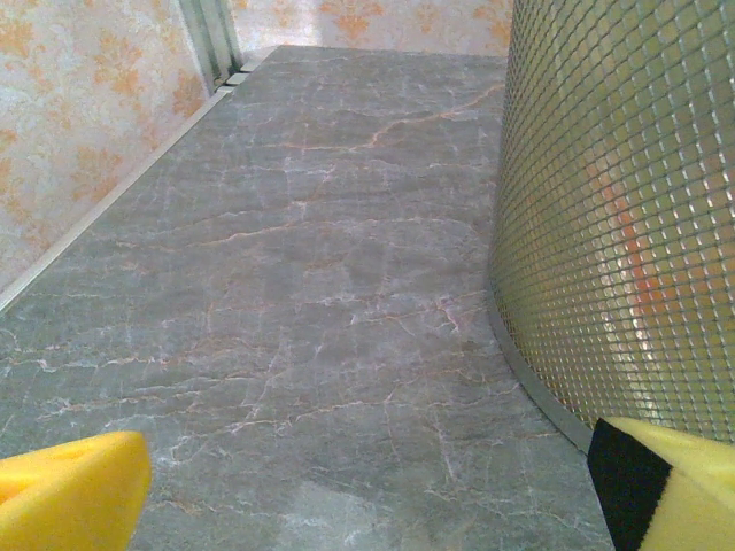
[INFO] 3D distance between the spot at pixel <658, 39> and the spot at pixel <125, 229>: 277 mm
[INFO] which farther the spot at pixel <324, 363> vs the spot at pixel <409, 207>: the spot at pixel <409, 207>
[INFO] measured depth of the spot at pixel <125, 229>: 276 mm
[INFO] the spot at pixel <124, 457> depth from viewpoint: 86 mm
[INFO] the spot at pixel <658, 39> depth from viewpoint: 94 mm
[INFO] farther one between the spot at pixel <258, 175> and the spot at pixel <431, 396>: the spot at pixel <258, 175>
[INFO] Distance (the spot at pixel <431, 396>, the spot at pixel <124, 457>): 127 mm
